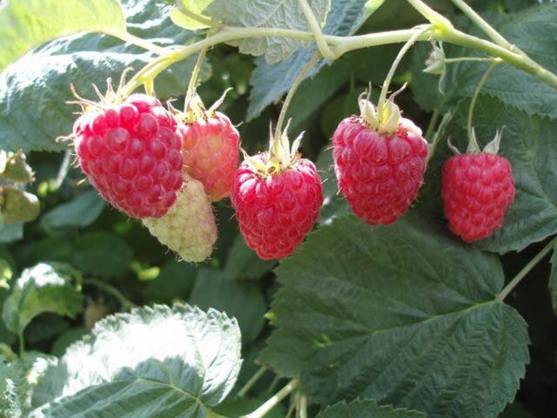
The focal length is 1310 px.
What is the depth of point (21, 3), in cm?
27.0
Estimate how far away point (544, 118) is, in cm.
33.2
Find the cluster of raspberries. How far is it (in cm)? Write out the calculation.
Position in the image: (275, 178)
Opposite edges: (80, 164), (512, 192)
Size in pixels = sqrt((512 - 80)^2 + (192 - 164)^2) = 433 px
Real size ≈ 9.8 cm
Depth = focal length * real size / size in pixels = 1310 * 9.8 / 433 = 29.6 cm
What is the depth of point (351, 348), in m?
0.335
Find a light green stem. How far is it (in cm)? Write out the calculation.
Position in the image: (291, 95)
Opposite edges: (275, 139), (315, 54)
Size in pixels = sqrt((315 - 275)^2 + (139 - 54)^2) = 94 px
Real size ≈ 2.0 cm
Depth = focal length * real size / size in pixels = 1310 * 2.0 / 94 = 27.9 cm
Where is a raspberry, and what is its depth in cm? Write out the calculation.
Position in the image: (276, 202)
Opposite edges: (269, 259), (297, 141)
Size in pixels = sqrt((297 - 269)^2 + (259 - 141)^2) = 121 px
Real size ≈ 2.8 cm
Depth = focal length * real size / size in pixels = 1310 * 2.8 / 121 = 30.3 cm
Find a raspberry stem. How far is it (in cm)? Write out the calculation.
Position in the image: (477, 95)
Opposite edges: (468, 142), (492, 59)
Size in pixels = sqrt((492 - 468)^2 + (142 - 59)^2) = 86 px
Real size ≈ 2.0 cm
Depth = focal length * real size / size in pixels = 1310 * 2.0 / 86 = 30.5 cm
